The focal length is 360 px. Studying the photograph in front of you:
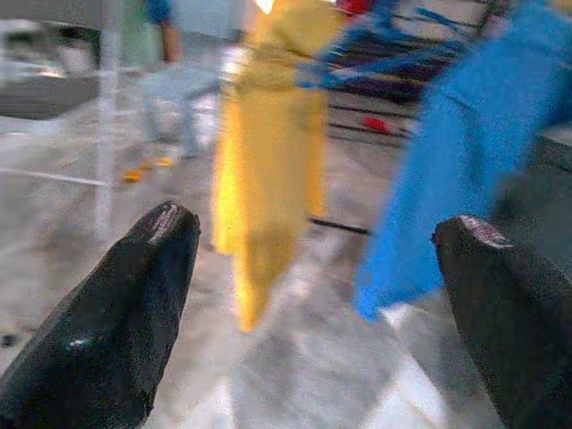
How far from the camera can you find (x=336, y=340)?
88.3cm

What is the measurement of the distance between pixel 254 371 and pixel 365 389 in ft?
0.821

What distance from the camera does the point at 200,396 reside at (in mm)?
776

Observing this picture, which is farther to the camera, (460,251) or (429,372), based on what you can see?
(429,372)

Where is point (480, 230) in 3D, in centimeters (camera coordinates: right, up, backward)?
(4.6, -0.5, -8.6)

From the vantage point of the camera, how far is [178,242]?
0.082 meters

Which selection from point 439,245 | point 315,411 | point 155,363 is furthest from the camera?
point 315,411

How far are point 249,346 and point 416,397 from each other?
392 mm

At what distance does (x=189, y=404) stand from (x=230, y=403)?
3.32 inches

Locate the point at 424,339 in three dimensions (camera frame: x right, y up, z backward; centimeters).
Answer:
(34.3, -32.0, -89.8)

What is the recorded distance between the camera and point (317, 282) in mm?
1011

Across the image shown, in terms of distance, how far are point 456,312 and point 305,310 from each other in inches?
34.72

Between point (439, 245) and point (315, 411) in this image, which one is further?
point (315, 411)

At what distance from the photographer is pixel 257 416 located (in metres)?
0.751

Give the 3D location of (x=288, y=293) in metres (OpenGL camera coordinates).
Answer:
(0.006, -0.225, -0.980)

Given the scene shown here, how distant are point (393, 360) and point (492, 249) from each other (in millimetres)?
877

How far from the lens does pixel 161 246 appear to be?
0.076 metres

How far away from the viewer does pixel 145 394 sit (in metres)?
0.071

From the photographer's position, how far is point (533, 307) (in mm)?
65

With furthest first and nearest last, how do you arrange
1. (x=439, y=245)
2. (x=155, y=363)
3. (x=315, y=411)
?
(x=315, y=411) > (x=439, y=245) > (x=155, y=363)

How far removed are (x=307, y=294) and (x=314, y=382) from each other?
0.233m

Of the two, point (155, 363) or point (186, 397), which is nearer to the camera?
point (155, 363)

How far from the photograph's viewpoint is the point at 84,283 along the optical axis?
70mm
